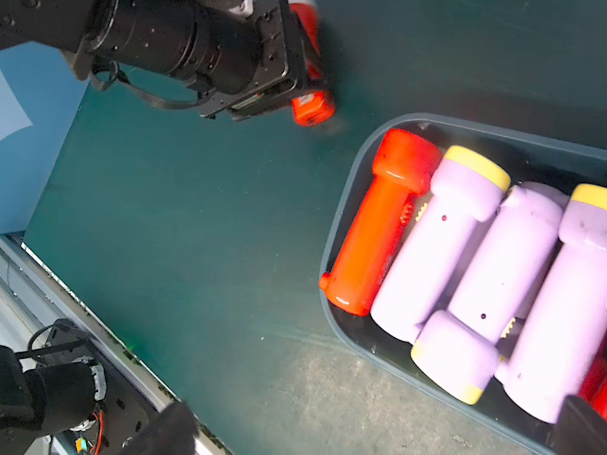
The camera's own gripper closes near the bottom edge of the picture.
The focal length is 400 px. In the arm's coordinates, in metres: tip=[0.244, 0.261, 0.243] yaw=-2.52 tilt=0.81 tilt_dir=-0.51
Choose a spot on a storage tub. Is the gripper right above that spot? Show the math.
Storage tub: pixel (565, 148)
Going straight down, the gripper lands at: (468, 364)
Error right in the image ~ 0.061 m
Error up in the image ~ 0.118 m
Image right, in the arm's axes = (cos(yaw), sin(yaw)) = (cos(-2.52), sin(-2.52)) = (-0.813, -0.582)
Image up, in the arm's axes = (-sin(yaw), cos(yaw)) = (0.582, -0.813)
Move = error right * image right + error up * image up = 0.061 * (-0.813, -0.582) + 0.118 * (0.582, -0.813) = (0.019, -0.131) m
Target = tip + move = (0.244, 0.261) + (0.019, -0.131) = (0.263, 0.130) m
Length of the move = sqrt(0.019**2 + (-0.131)**2) = 0.132 m
Lined up (within 0.02 m)? 0.132 >= 0.02, so no
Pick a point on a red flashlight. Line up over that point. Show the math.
Red flashlight: pixel (315, 107)
Going straight down, the gripper lands at: (468, 364)
Error right in the image ~ -0.139 m
Error up in the image ~ 0.201 m
Image right, in the arm's axes = (cos(yaw), sin(yaw)) = (cos(-2.52), sin(-2.52)) = (-0.813, -0.582)
Image up, in the arm's axes = (-sin(yaw), cos(yaw)) = (0.582, -0.813)
Move = error right * image right + error up * image up = -0.139 * (-0.813, -0.582) + 0.201 * (0.582, -0.813) = (0.230, -0.083) m
Target = tip + move = (0.244, 0.261) + (0.230, -0.083) = (0.474, 0.178) m
Length of the move = sqrt(0.230**2 + (-0.083)**2) = 0.245 m
Lined up before moving (within 0.02 m)? 0.245 >= 0.02, so no
